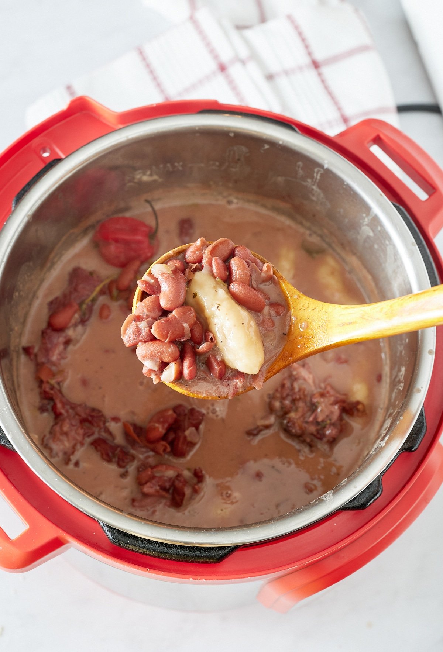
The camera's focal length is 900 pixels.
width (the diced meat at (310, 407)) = 2.0 inches
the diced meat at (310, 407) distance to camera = 19.7 inches
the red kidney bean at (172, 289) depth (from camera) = 16.6 inches
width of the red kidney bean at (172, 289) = 0.4 inches
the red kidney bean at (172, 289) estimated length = 0.7 inches
